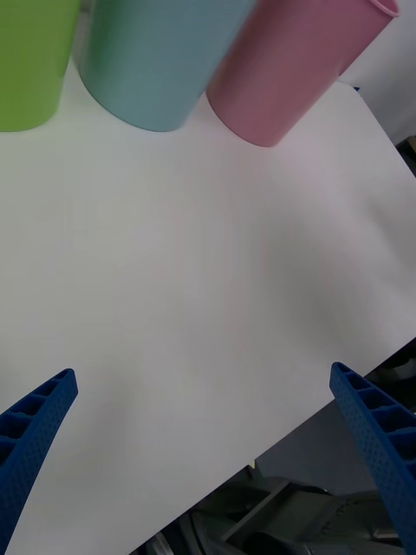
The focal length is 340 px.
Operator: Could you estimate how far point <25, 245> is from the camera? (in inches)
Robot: It's 11.1 in away.
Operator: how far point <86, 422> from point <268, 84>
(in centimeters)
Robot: Close to 44.4 cm.
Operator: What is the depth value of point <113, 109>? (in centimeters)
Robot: 39.9 cm, roughly.
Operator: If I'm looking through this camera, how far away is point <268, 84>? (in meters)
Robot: That's 0.444 m.
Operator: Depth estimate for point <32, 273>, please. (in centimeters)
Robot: 27.3 cm.
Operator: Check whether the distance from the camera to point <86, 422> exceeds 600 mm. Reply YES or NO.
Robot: NO
